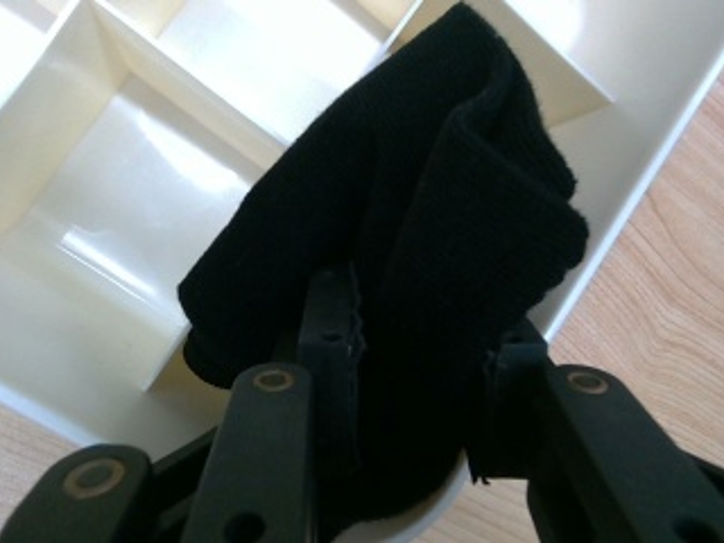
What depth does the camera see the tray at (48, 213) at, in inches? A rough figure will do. about 6 in
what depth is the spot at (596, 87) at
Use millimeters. about 129 mm
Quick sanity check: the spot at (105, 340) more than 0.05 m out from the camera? yes
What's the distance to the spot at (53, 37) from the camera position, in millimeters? about 100 mm
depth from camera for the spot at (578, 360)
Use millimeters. about 192 mm
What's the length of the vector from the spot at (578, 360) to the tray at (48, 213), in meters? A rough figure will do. about 0.19 m
